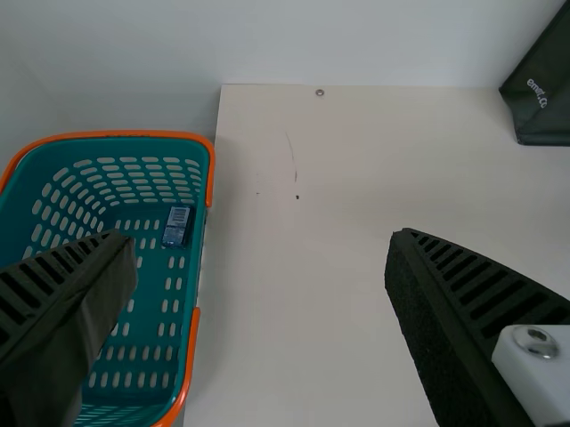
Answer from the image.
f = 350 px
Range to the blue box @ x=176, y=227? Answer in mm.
Looks like 605 millimetres.
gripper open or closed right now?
Open, fingers wide apart
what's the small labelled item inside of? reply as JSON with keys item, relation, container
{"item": "small dark blue item with a pale label", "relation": "in", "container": "teal basket with orange rim"}
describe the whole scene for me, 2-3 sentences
A wrist or hand-held camera looks down at a mostly bare white surface with a few dark marks on it. On the left is a teal plastic basket with an orange rim, with a small dark blue item with a pale label inside. Dark ridged gripper fingers show at the left and right edges, and a dark item with white lettering is in the top right corner.
